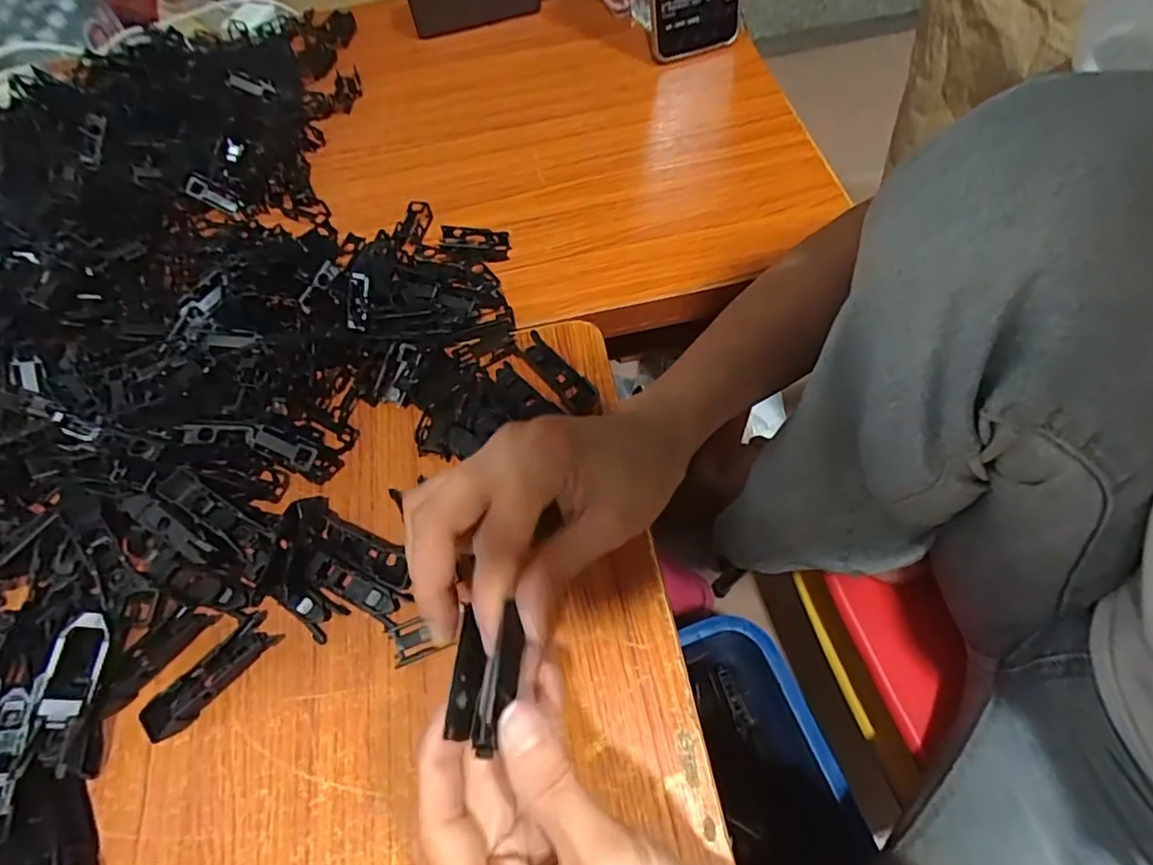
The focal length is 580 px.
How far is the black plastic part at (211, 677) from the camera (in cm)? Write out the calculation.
Endpoints: (146, 735), (265, 632)
Actual size ≈ 8.0 cm
Size in the image = sqrt((265 - 146)^2 + (735 - 632)^2) = 157 px
Distance from the camera = focal length * actual size / size in the image = 580 * 8.0 / 157 = 29.6 cm
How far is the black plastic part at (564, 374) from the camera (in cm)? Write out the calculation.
Endpoints: (529, 332), (599, 410)
Actual size ≈ 6.5 cm
Size in the image = sqrt((599 - 529)^2 + (410 - 332)^2) = 105 px
Distance from the camera = focal length * actual size / size in the image = 580 * 6.5 / 105 = 35.9 cm
